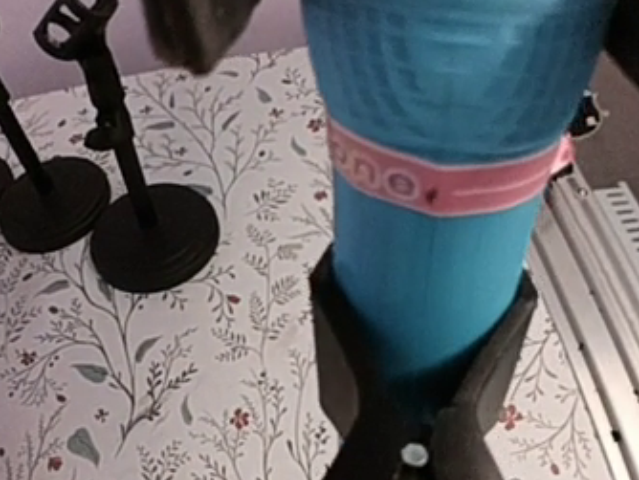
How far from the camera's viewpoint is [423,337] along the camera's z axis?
0.338 ft

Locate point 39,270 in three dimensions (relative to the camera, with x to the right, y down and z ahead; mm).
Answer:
(-244, 23, 532)

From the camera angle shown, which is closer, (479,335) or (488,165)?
(488,165)

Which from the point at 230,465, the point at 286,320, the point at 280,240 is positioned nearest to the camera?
the point at 230,465

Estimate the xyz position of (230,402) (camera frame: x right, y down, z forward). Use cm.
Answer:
(-6.3, 11.3, 44.2)

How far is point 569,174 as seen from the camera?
0.57 m

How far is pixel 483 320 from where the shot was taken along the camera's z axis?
10.4cm

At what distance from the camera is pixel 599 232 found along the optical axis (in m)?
0.53

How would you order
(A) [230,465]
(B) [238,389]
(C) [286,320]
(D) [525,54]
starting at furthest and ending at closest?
1. (C) [286,320]
2. (B) [238,389]
3. (A) [230,465]
4. (D) [525,54]

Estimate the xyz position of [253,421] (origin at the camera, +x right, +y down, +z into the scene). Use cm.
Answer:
(-4.6, 12.4, 43.2)

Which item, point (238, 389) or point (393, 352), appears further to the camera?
point (238, 389)

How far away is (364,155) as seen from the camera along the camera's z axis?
0.08 meters

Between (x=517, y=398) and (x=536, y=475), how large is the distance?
0.06 m

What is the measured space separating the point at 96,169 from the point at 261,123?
0.17 m

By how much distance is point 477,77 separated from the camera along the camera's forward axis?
0.07 m

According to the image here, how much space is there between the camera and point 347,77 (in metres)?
0.08

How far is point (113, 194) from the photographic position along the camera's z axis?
1.933 ft

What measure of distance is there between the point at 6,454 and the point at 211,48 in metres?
0.45

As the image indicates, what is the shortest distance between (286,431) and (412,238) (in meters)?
0.36

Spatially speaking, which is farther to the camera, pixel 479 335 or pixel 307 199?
pixel 307 199

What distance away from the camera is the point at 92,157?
0.62 metres

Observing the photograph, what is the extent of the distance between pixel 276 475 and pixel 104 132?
0.26 m

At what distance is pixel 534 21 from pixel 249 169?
1.778ft
